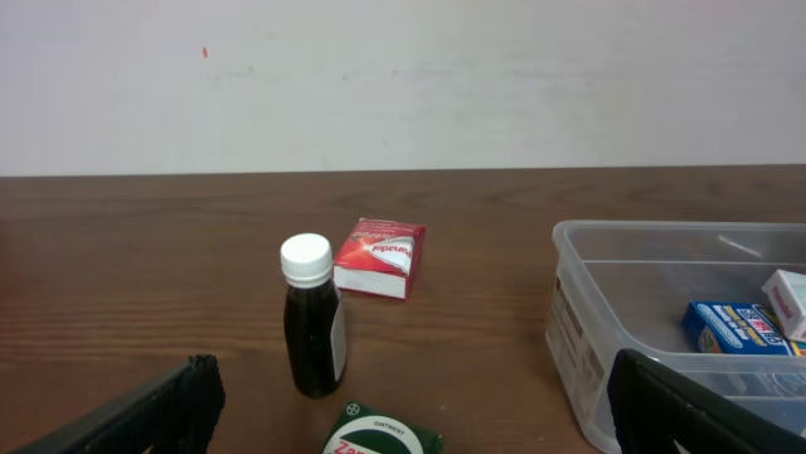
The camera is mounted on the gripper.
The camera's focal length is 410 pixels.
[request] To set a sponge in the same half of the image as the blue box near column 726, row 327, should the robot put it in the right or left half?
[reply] Right.
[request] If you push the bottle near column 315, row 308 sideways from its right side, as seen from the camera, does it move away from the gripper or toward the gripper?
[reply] Away from the gripper.
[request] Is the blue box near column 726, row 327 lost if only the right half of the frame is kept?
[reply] No.
